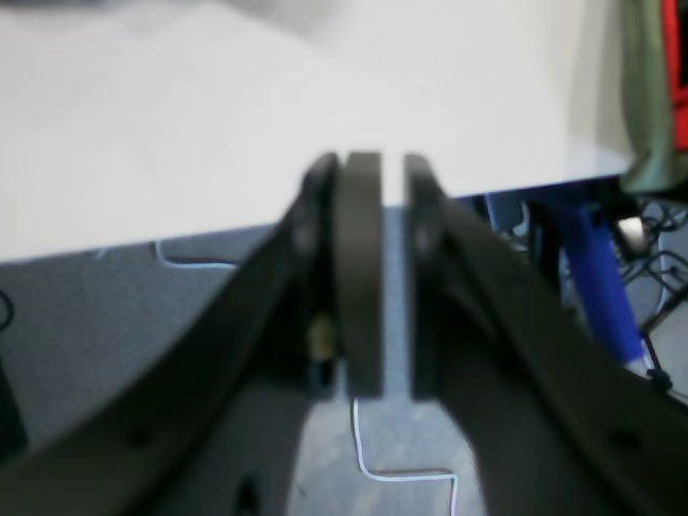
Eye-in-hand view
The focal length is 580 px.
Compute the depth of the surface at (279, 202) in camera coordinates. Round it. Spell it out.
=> sixteen centimetres
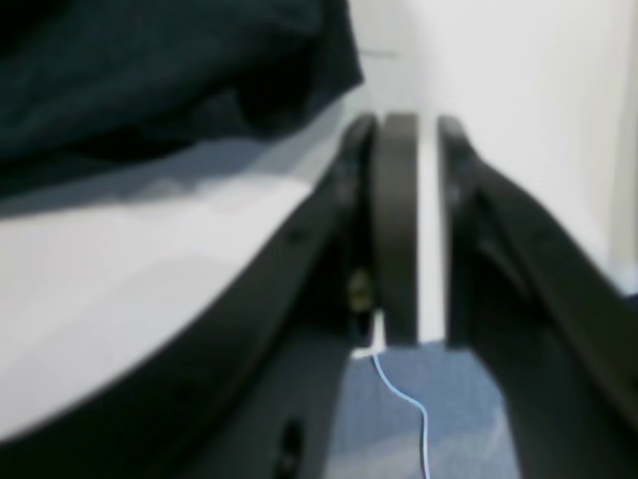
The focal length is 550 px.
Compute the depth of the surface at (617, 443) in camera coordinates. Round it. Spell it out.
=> five centimetres
